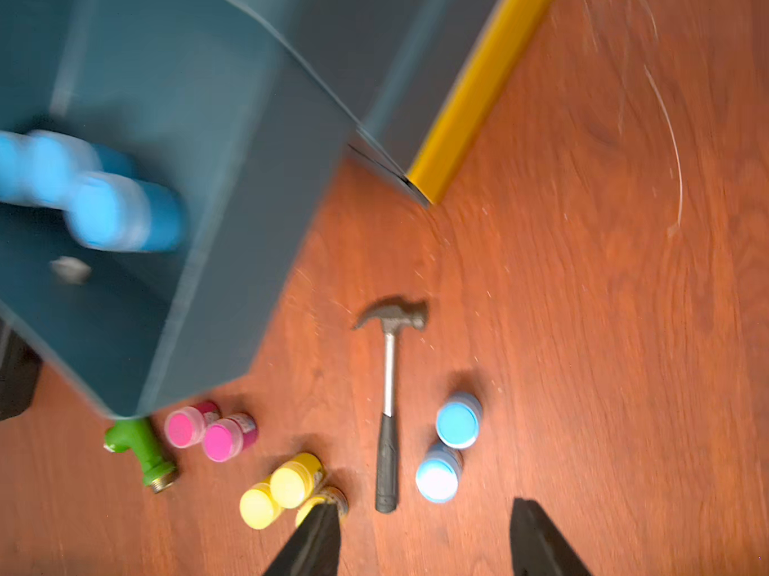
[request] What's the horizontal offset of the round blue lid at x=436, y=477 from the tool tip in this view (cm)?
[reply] right by 0.5 centimeters
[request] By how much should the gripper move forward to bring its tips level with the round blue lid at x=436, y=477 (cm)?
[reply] about 14.4 centimeters
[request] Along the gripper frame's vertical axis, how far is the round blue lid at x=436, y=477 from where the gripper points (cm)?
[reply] down by 14.9 centimeters
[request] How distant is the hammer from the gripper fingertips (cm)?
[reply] about 22.3 centimeters
